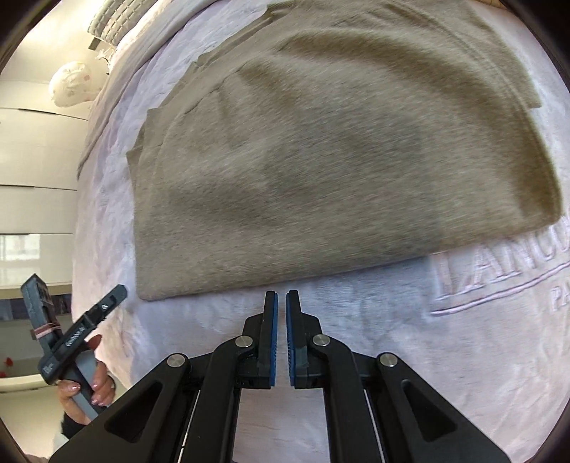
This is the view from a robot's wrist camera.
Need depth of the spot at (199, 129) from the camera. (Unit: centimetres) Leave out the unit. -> 18
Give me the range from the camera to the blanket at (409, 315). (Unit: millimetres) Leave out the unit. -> 101
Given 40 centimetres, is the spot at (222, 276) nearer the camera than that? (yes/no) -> Yes
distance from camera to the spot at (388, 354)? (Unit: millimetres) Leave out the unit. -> 64
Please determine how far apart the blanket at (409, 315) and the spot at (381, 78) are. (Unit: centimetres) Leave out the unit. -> 14
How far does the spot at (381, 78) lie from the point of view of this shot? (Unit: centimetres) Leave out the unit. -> 10
